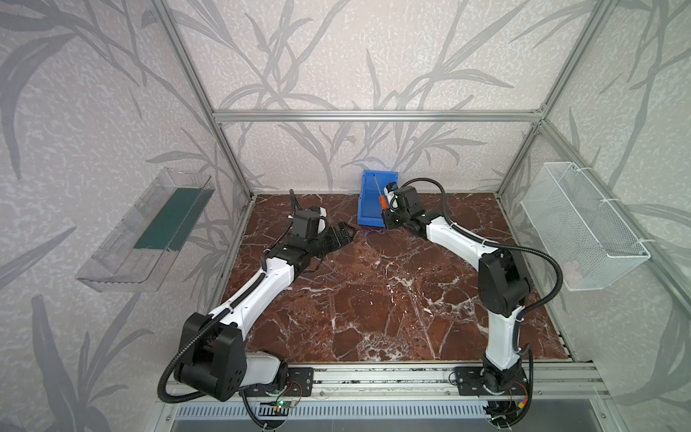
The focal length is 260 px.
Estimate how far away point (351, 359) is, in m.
0.793
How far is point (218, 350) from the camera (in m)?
0.411
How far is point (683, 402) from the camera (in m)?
0.571
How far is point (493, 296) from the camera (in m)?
0.532
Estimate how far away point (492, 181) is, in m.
1.241
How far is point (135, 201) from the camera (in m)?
0.664
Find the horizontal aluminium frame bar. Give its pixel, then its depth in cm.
(218, 116), 95.5 cm
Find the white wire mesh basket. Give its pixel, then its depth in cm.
(598, 254), 62.3 cm
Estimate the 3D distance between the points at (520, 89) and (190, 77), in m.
1.089
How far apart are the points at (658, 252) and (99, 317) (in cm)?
124.5
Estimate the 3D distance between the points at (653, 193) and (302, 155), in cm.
108.3
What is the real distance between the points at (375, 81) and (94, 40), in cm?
70.1
